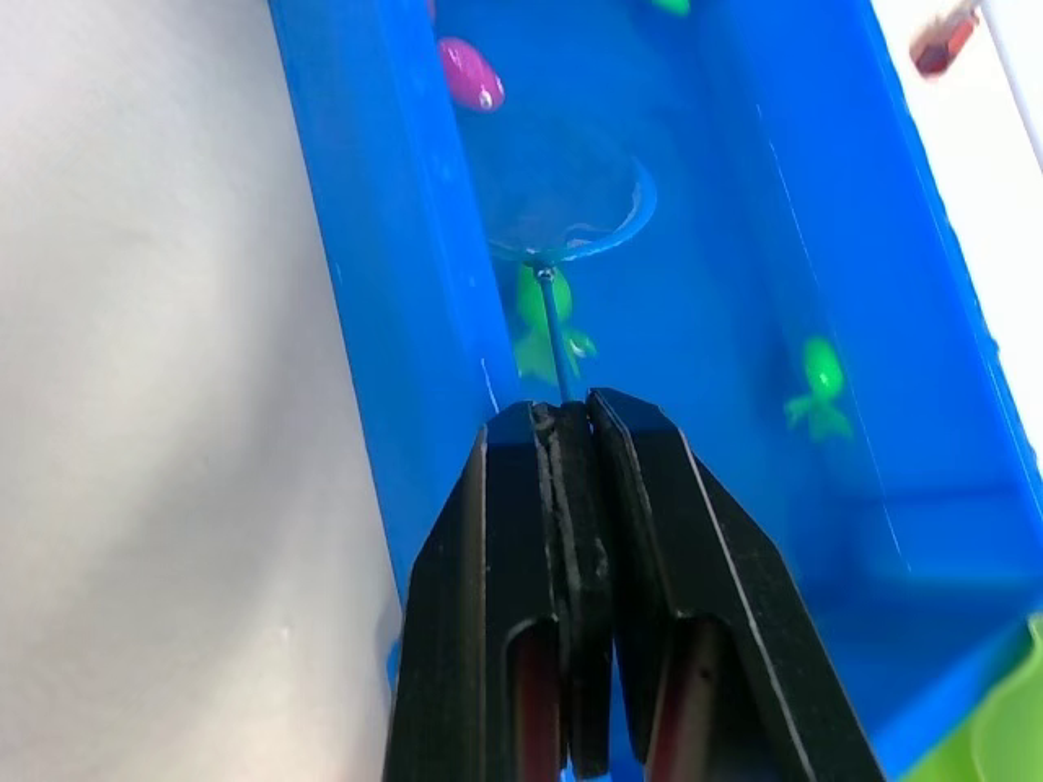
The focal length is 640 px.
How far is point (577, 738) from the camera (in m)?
0.07
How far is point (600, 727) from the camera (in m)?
0.07
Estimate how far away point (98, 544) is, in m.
0.13
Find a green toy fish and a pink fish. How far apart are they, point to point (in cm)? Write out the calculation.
Green toy fish: pixel (823, 373), depth ~ 23.8 cm
Pink fish: pixel (476, 88), depth ~ 18.5 cm
Gap across the image ~ 15.0 cm
Depth gap = 23.8 - 18.5 = 5.3 cm
Straight-line distance = sqrt(gap across the image**2 + depth gap**2) = sqrt(15.0**2 + 5.3**2) = 15.9 cm
